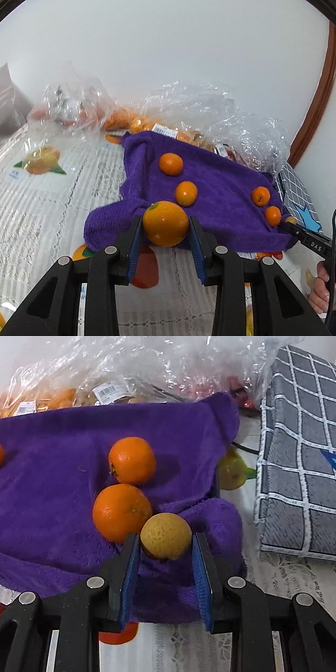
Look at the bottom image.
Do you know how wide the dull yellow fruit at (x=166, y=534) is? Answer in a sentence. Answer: The real width of the dull yellow fruit at (x=166, y=534) is roughly 0.026 meters.
